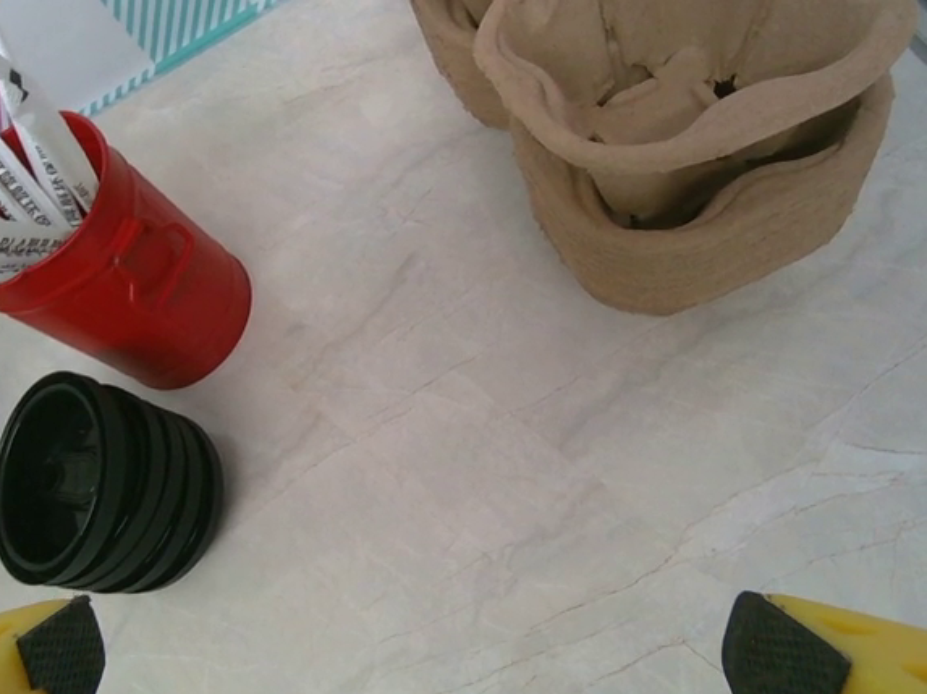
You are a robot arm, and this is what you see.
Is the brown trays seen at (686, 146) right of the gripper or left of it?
Going by the photo, right.
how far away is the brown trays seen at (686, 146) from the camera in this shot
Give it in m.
I'd say 0.161 m.
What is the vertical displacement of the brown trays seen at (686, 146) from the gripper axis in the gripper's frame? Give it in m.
Move 0.057 m up.
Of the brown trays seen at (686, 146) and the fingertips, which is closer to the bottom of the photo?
The fingertips are nearer the bottom of the photo than the brown trays seen at (686, 146).
